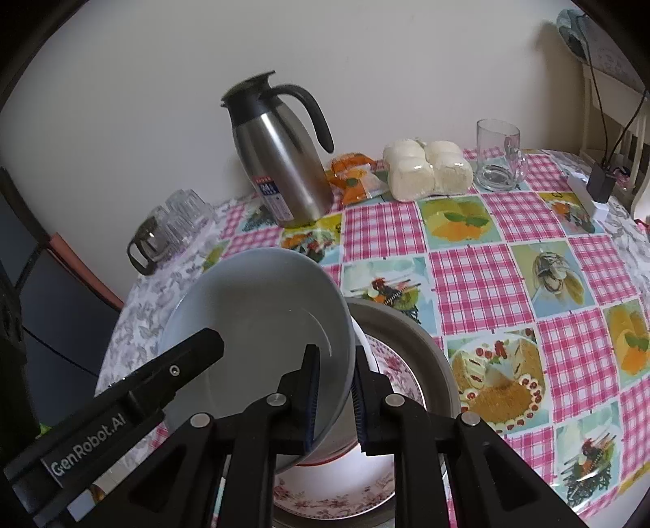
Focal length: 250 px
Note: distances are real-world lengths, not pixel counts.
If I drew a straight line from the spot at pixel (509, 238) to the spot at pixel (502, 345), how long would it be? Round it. 16cm
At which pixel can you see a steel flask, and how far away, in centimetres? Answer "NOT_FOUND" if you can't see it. (280, 163), 35cm
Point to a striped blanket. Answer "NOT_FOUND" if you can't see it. NOT_FOUND
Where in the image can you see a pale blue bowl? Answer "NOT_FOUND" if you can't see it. (260, 309)
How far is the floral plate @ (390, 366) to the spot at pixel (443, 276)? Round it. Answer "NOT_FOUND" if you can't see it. 15cm
